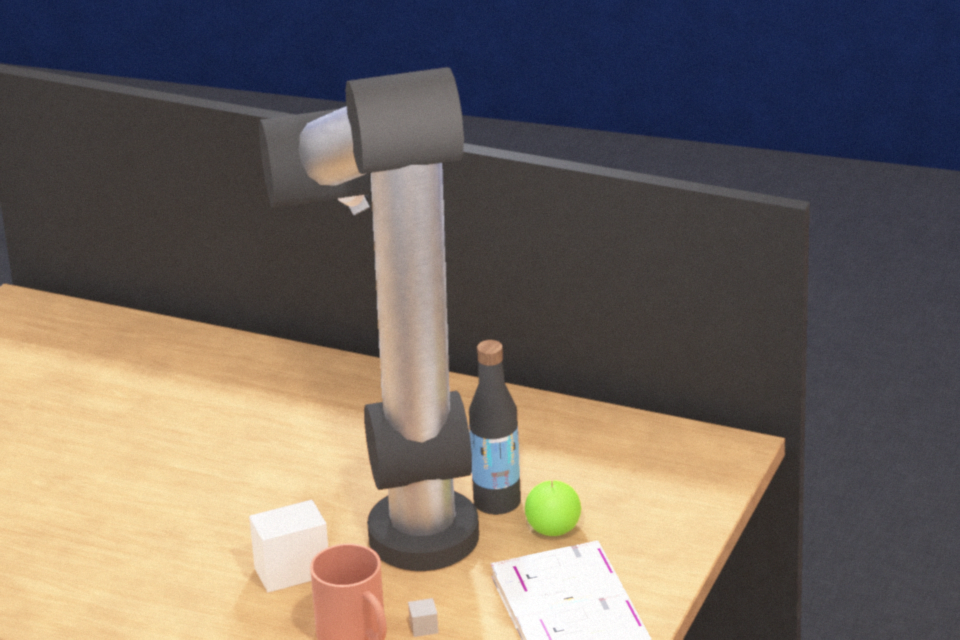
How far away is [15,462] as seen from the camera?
154.15 inches

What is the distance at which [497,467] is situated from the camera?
12.265ft

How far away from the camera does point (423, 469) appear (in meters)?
3.622

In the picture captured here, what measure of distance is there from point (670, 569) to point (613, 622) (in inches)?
5.71

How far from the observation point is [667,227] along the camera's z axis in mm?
3833

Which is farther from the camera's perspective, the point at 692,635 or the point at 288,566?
the point at 692,635

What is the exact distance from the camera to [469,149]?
12.791 ft

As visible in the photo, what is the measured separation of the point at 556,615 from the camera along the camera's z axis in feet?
11.723

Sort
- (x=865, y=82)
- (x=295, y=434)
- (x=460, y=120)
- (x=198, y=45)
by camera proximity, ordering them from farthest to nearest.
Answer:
(x=198, y=45)
(x=865, y=82)
(x=295, y=434)
(x=460, y=120)

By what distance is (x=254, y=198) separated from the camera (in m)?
4.071

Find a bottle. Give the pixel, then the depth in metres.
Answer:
(494, 437), 3.714 metres

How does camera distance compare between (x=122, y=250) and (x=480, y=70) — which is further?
(x=480, y=70)

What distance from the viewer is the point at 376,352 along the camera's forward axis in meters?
4.130

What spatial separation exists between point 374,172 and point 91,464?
2.417 ft

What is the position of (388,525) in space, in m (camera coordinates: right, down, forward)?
(-0.112, 0.251, 3.711)

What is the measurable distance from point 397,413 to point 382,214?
0.293 metres

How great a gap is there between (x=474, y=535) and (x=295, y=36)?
108.98 inches

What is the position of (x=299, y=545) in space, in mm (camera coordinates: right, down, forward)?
(-217, 271, 3646)
